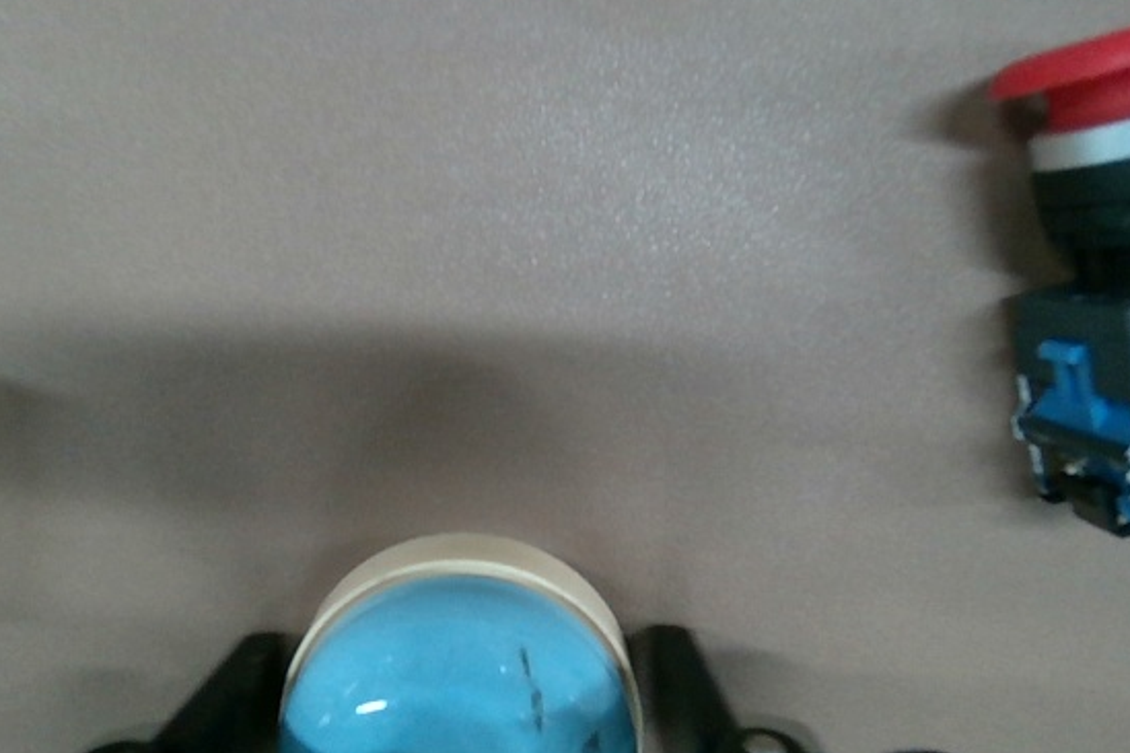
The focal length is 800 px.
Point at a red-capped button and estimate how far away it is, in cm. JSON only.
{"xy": [1112, 77], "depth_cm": 11.0}
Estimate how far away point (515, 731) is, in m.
0.115
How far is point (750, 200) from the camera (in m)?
0.137
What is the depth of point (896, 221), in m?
0.137
